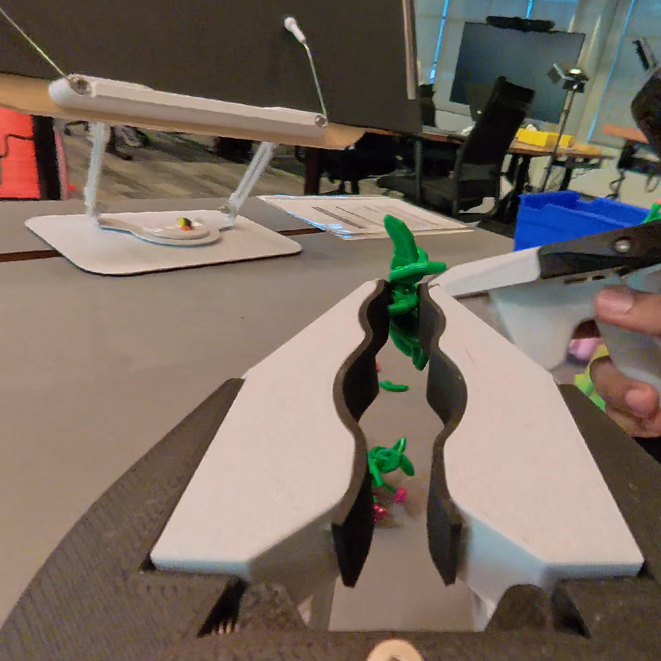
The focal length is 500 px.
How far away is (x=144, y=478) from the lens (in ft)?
0.26

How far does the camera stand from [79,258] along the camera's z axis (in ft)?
1.50

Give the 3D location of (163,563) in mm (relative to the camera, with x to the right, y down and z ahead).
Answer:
(-21, 30, 68)

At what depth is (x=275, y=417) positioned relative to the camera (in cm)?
8.8

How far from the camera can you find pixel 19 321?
1.169 ft

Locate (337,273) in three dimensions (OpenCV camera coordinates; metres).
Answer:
(0.012, -0.059, 0.527)

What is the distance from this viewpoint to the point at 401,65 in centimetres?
52.9

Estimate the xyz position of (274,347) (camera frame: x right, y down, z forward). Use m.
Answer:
(-0.036, 0.012, 0.365)

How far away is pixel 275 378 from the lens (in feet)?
0.32

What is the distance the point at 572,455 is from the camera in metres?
0.07

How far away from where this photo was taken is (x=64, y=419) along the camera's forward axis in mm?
272

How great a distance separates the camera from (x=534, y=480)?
0.233 feet
